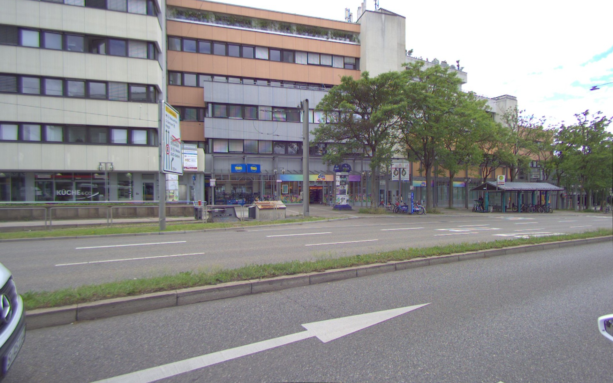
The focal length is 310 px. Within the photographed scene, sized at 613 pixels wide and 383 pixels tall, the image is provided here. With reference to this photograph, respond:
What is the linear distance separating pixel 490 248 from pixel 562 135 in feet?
195

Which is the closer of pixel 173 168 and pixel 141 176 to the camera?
pixel 173 168

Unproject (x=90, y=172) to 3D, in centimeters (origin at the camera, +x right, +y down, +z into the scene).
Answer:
(-2044, -194, 2946)

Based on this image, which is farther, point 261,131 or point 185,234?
point 261,131

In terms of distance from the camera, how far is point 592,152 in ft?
138

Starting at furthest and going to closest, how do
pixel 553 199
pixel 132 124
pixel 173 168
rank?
1. pixel 553 199
2. pixel 132 124
3. pixel 173 168

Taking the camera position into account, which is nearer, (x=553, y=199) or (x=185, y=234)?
(x=185, y=234)

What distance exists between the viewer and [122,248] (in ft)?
29.7

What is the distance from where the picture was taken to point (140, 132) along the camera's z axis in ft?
95.3

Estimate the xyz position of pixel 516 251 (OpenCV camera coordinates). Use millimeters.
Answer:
(5558, 1469, 8399)

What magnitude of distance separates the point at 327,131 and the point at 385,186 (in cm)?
1409

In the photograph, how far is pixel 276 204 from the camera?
794 inches

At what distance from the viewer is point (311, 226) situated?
16530mm

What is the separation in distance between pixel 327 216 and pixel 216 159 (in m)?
18.7

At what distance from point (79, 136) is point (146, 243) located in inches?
1032

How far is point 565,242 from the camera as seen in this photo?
996cm

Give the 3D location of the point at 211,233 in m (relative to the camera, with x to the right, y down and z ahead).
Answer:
(-3.97, 1.58, 12.84)

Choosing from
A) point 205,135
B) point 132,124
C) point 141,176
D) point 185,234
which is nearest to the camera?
point 185,234

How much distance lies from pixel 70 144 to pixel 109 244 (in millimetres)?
23019

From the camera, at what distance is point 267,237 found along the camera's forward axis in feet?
37.5

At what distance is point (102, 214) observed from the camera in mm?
18995

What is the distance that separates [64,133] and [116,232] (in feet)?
68.8

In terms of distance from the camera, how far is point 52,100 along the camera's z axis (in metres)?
26.6
